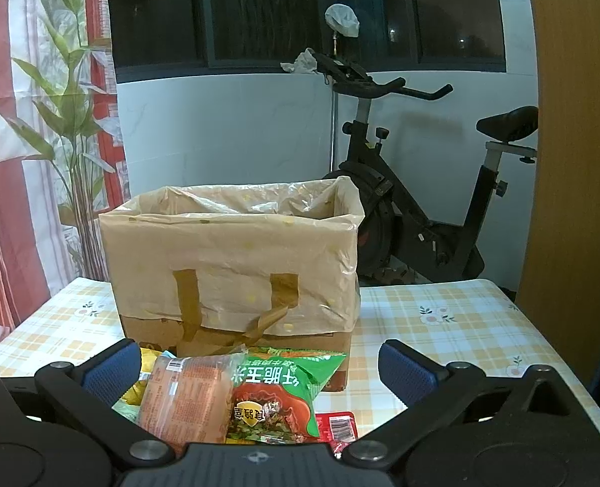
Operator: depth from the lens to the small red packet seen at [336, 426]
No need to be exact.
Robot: 14 inches
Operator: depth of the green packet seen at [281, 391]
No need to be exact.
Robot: 12 inches
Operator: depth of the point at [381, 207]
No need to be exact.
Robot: 58 inches
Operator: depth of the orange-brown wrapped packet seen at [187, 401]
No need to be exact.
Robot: 11 inches
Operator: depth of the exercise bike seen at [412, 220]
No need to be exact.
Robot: 53 inches
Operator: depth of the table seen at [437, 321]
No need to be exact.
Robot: 22 inches
